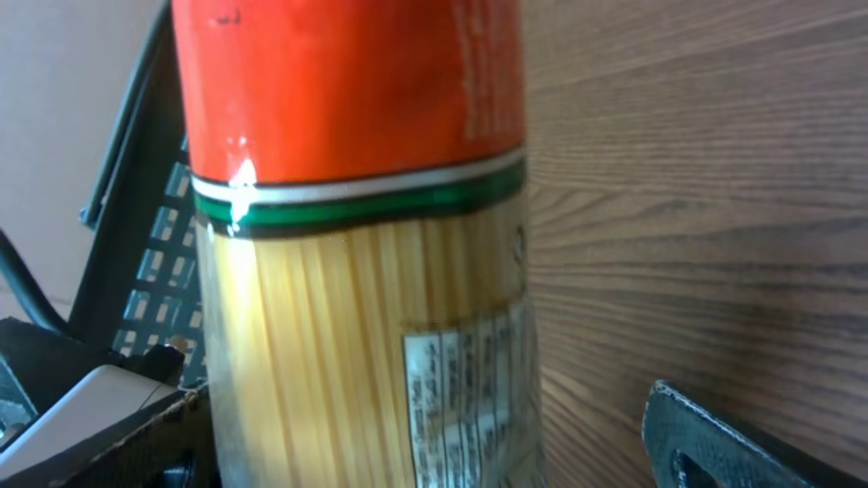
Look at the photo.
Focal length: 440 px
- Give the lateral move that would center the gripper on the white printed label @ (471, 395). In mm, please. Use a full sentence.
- To be in line with the white printed label @ (471, 395), the fingertips should slide 7 millimetres to the right.
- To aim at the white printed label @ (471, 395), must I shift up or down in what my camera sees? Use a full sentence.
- In the wrist camera frame, the gripper points at the white printed label @ (471, 395) by going up.
